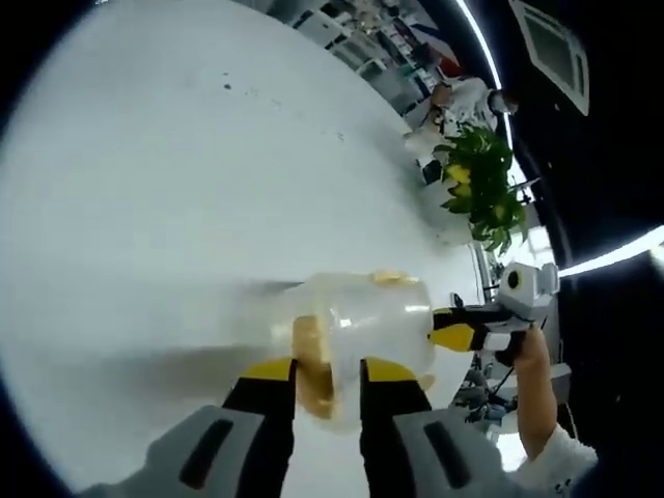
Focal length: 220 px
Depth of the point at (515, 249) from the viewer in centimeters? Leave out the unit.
276.2
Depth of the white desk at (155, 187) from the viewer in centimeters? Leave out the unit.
12.7
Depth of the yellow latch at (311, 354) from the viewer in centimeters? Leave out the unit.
10.9
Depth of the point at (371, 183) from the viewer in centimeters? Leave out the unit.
38.2
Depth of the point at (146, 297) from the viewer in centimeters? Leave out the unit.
10.9
